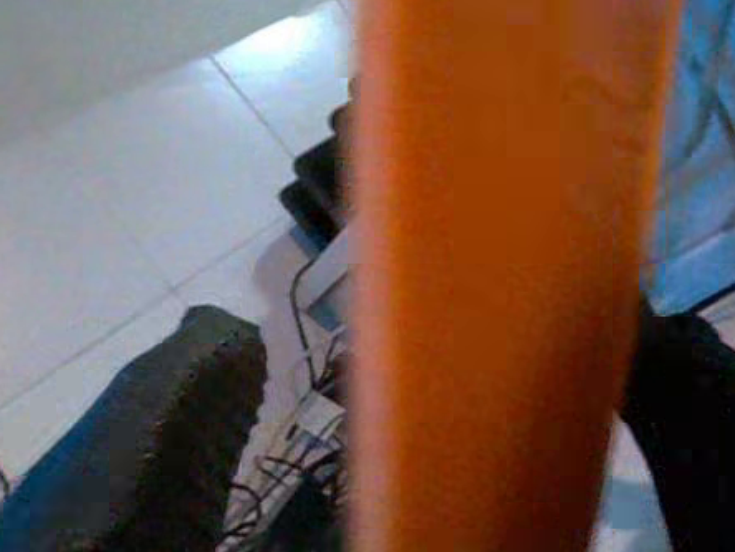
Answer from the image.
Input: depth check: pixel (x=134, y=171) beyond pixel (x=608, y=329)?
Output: Yes
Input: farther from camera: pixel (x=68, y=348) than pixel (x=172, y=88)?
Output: No
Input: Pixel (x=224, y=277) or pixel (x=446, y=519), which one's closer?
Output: Pixel (x=446, y=519)
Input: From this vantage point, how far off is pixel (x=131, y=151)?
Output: 89.9cm
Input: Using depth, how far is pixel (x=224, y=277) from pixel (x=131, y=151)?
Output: 21.0cm
